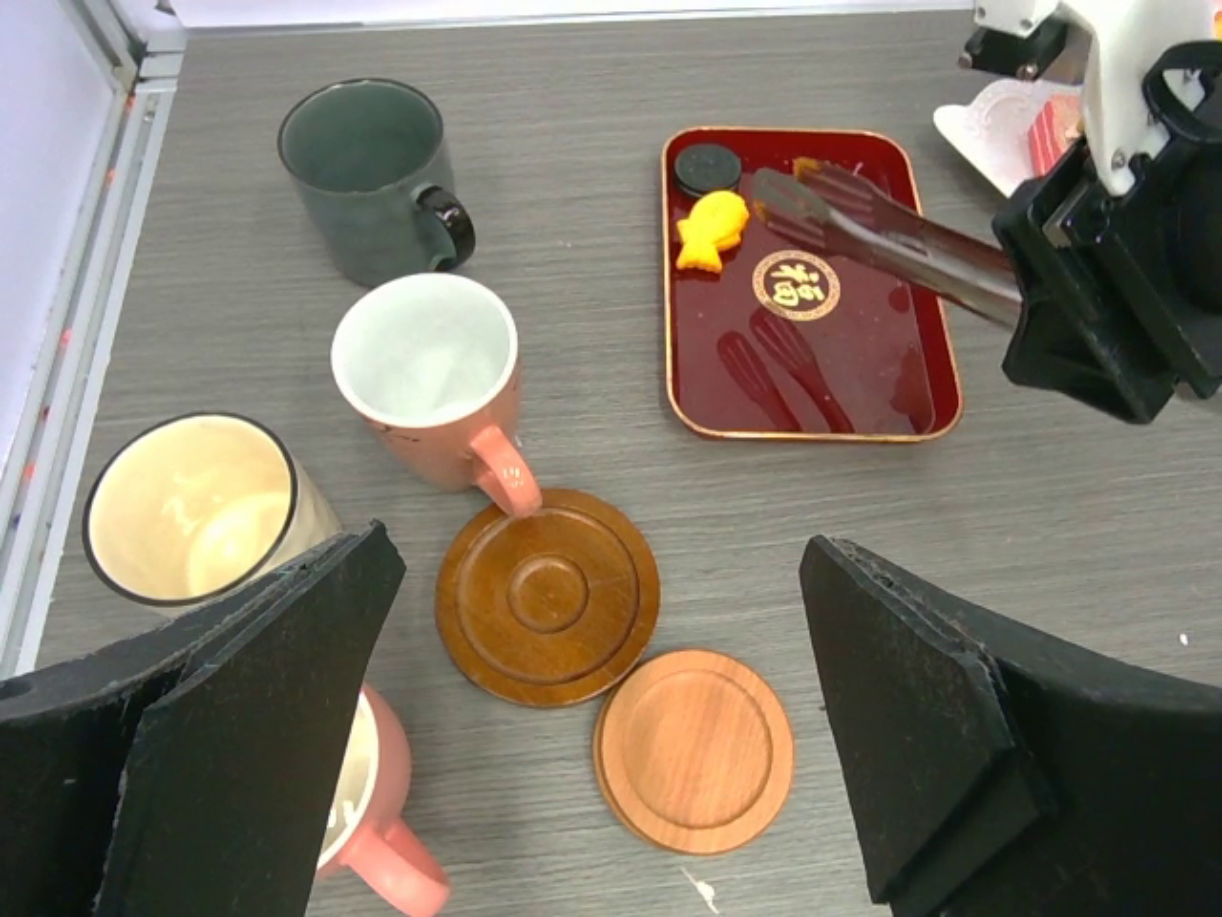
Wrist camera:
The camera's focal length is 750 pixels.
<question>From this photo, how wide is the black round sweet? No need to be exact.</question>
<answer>about 45mm</answer>
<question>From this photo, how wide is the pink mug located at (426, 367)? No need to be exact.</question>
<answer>about 69mm</answer>
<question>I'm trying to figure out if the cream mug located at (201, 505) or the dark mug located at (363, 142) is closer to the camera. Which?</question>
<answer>the cream mug</answer>
